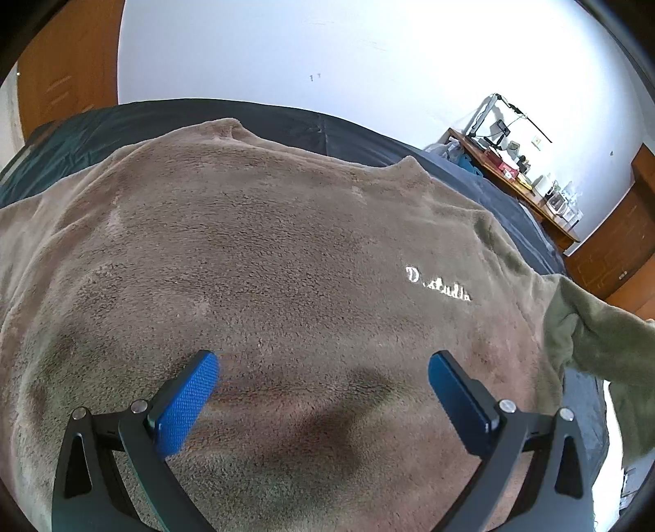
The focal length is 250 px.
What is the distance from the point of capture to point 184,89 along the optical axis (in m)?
0.955

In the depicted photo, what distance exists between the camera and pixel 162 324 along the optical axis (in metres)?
0.099

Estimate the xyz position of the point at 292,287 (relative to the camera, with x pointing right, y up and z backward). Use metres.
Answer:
(-0.018, -0.006, -0.134)

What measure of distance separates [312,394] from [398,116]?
58.16 inches

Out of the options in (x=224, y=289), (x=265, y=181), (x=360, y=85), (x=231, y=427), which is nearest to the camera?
(x=231, y=427)

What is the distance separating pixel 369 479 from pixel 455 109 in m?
1.612

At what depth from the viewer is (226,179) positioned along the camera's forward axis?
0.510 ft

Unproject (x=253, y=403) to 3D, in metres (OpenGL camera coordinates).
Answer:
(-0.032, -0.056, -0.096)

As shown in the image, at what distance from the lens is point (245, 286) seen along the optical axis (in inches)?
4.92

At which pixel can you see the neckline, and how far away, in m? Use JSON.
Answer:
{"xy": [321, 161], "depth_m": 0.203}

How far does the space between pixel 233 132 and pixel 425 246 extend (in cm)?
19.8

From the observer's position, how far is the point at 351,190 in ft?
0.637

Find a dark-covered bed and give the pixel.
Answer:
(246, 119)

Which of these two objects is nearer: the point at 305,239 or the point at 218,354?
the point at 218,354

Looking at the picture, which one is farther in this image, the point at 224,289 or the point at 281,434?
the point at 224,289

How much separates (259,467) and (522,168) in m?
2.040

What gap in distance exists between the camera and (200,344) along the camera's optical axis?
10.1 centimetres

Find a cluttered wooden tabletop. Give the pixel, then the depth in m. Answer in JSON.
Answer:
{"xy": [512, 184], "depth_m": 1.025}

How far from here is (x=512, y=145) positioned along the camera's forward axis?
1.181 metres

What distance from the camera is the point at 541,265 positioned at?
30.1 cm
